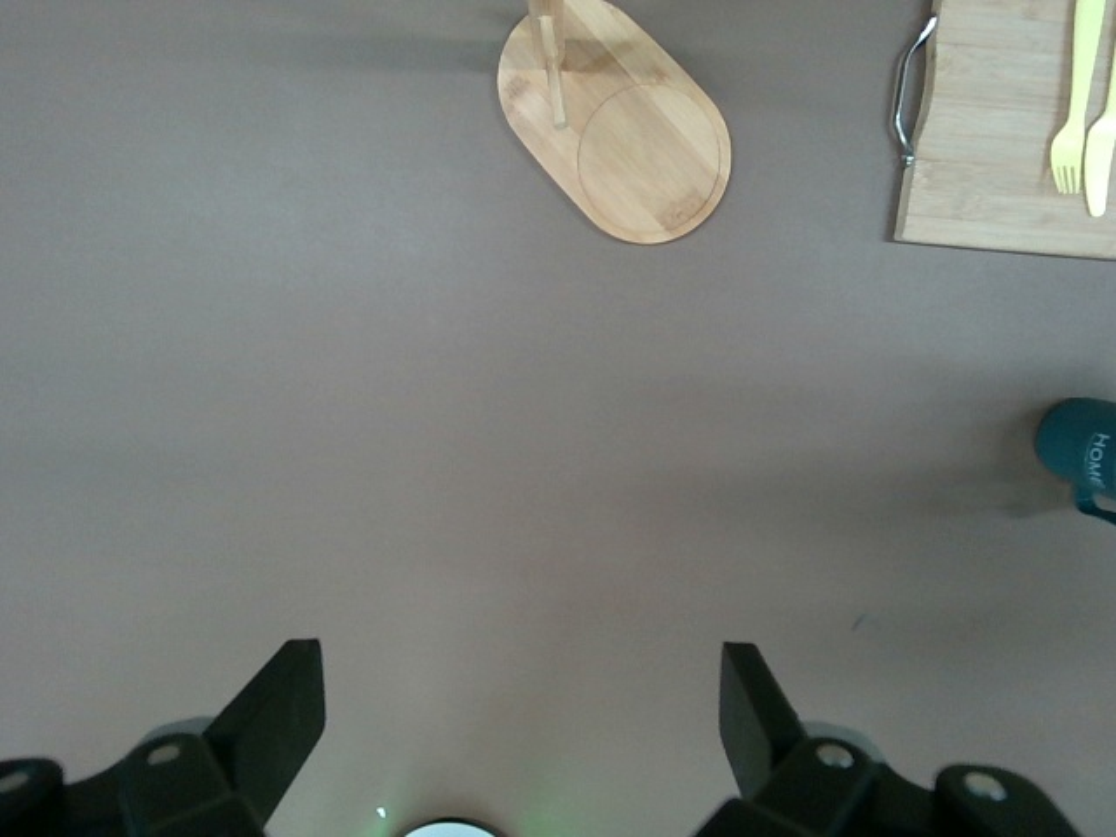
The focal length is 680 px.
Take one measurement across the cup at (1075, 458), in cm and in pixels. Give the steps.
True span ≈ 10.0 cm
Opposite edges: (1075, 398), (1075, 503)
Span in pixels = 503 - 398 = 105 px
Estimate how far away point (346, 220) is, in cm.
58.1
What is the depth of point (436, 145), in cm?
57.1
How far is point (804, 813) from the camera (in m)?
0.088
